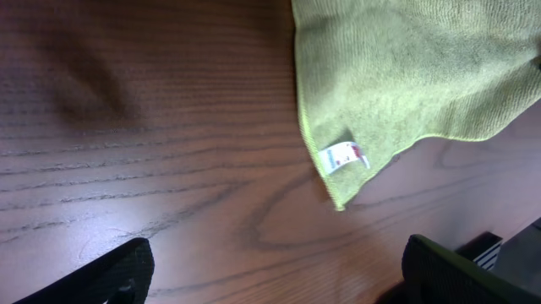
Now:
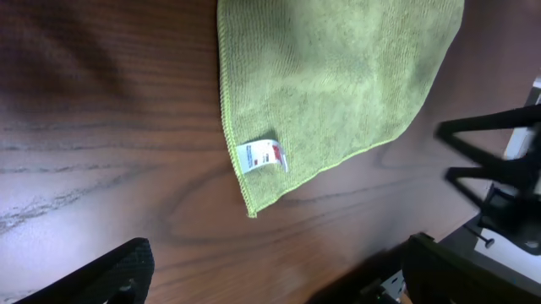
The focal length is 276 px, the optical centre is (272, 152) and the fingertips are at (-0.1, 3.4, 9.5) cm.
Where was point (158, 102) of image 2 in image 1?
[246, 126]
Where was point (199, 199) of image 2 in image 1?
[283, 207]
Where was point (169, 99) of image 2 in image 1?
[258, 123]
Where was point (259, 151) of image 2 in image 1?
[340, 153]
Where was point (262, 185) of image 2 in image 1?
[345, 181]
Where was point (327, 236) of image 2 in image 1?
[392, 239]
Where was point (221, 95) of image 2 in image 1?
[300, 113]
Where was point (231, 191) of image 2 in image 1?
[313, 196]
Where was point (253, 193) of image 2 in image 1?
[338, 190]
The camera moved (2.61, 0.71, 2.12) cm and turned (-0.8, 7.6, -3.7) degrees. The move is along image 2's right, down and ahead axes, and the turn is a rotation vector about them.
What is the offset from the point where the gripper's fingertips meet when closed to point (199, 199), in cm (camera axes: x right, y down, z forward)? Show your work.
Same point in image 1: (283, 207)
Lens distortion: small
Corrected for the turn = (283, 207) rotated by (0.8, -7.6, 3.7) degrees = (243, 203)
Disparity in x = 243 - 199 = 44 px
Pixels from centre = 243 - 272 = -29 px
Depth = (focal length × move right - pixels from centre × move ahead) / disparity = (276 × 2.61 - (-29) × 2.12) / 44 = (720.36 - (-61.48)) / 44 = 781.84 / 44 = 17.8 cm
Right of the camera = (x - centre x) × depth / focal length = (199 - 272) × 17.8 / 276 = -4.7 cm
Down from the camera = (y - centre y) × depth / focal length = (199 - 152) × 17.8 / 276 = 3.0 cm
From the fingertips = (right, down, depth) - fingertips = (-4.7, 3.0, 17.8) - (-0.1, 3.4, 9.5) = (-4.6, -0.4, 8.3) cm
Between the fingers? no
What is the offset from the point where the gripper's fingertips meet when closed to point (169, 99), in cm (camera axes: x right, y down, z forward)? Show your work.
Same point in image 1: (258, 123)
Lens distortion: small
Corrected for the turn = (258, 123) rotated by (0.8, -7.6, 3.7) degrees = (223, 117)
Disparity in x = 223 - 169 = 54 px
Pixels from centre = 223 - 272 = -49 px
Depth = (focal length × move right - pixels from centre × move ahead) / disparity = (276 × 2.61 - (-49) × 2.12) / 54 = (720.36 - (-103.88)) / 54 = 824.24 / 54 = 15.3 cm
Right of the camera = (x - centre x) × depth / focal length = (169 - 272) × 15.3 / 276 = -5.7 cm
Down from the camera = (y - centre y) × depth / focal length = (99 - 152) × 15.3 / 276 = -2.9 cm
From the fingertips = (right, down, depth) - fingertips = (-5.7, -2.9, 15.3) - (-0.1, 3.4, 9.5) = (-5.6, -6.3, 5.8) cm
Between the fingers? no
